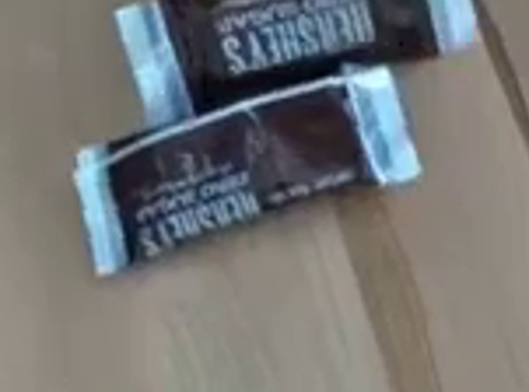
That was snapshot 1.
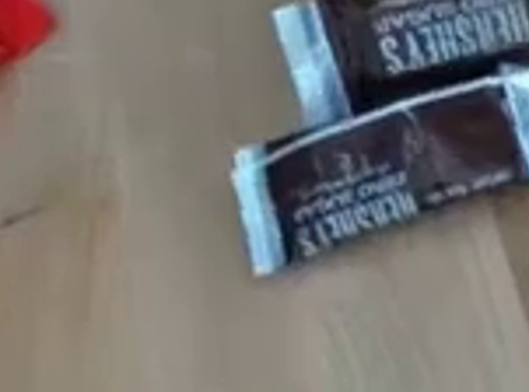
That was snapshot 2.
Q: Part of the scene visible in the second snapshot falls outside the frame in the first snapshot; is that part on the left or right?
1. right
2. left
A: 2. left
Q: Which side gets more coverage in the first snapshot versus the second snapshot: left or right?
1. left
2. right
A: 2. right
